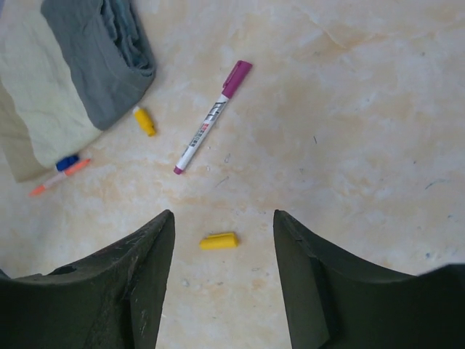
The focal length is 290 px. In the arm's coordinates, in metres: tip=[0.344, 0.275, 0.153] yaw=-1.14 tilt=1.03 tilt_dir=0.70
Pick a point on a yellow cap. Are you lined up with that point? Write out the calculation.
Yellow cap: at (227, 240)
Where the gripper would land if it went straight down: (284, 211)
Offset right in the image ≈ -0.057 m
Offset up in the image ≈ -0.029 m
Image right, in the arm's axes = (cos(yaw), sin(yaw)) = (cos(-1.14), sin(-1.14)) = (0.418, -0.909)
Image up, in the arm's axes = (-sin(yaw), cos(yaw)) = (0.909, 0.418)
Move = offset right · image right + offset up · image up = -0.057 · (0.418, -0.909) + (-0.029) · (0.909, 0.418) = (-0.050, 0.040) m
Goal = tip + move = (0.344, 0.275) + (-0.050, 0.040) = (0.294, 0.315) m
Distance to move = √((-0.050)² + 0.040²) = 0.064 m
Lined up (within 0.02 m)? 0.064 ≥ 0.02, so no
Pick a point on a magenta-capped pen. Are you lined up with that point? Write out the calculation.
Magenta-capped pen: at (241, 69)
Where the gripper would land if it went straight down: (284, 211)
Offset right in the image ≈ -0.039 m
Offset up in the image ≈ 0.143 m
Image right, in the arm's axes = (cos(yaw), sin(yaw)) = (cos(-1.14), sin(-1.14)) = (0.418, -0.909)
Image up, in the arm's axes = (-sin(yaw), cos(yaw)) = (0.909, 0.418)
Move = offset right · image right + offset up · image up = -0.039 · (0.418, -0.909) + 0.143 · (0.909, 0.418) = (0.114, 0.095) m
Goal = tip + move = (0.344, 0.275) + (0.114, 0.095) = (0.458, 0.370) m
Distance to move = √(0.114² + 0.095²) = 0.148 m
Lined up (within 0.02 m)? 0.148 ≥ 0.02, so no
